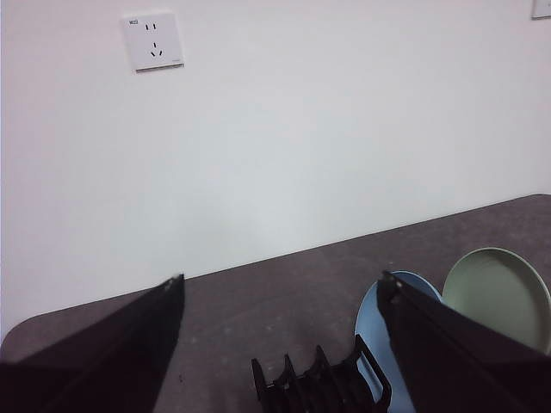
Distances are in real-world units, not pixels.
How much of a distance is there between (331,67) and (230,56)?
8.38 inches

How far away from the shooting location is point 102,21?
0.684m

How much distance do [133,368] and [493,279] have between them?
0.655 metres

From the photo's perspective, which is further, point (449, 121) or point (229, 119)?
point (449, 121)

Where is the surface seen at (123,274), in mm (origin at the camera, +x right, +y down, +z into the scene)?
(-347, 149, 861)

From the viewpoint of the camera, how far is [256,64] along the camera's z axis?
778mm

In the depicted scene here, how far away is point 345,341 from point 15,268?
667 mm

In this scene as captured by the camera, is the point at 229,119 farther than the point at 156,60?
Yes

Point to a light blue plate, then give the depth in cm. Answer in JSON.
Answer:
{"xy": [374, 344], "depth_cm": 61.9}

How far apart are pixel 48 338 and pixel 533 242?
3.471ft

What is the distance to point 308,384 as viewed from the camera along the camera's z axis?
1.990ft

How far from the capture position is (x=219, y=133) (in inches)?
31.86

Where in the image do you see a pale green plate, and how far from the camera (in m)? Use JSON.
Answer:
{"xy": [499, 292], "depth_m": 0.616}

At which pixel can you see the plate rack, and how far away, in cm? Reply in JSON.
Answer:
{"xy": [319, 382], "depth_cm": 60.5}

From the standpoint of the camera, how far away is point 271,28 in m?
0.760

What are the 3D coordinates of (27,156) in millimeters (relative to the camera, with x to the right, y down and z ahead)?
(-475, -95, 732)

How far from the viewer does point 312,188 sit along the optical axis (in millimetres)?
910

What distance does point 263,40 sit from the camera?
0.764m

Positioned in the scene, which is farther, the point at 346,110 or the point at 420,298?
the point at 346,110

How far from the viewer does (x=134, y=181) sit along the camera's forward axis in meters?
0.798
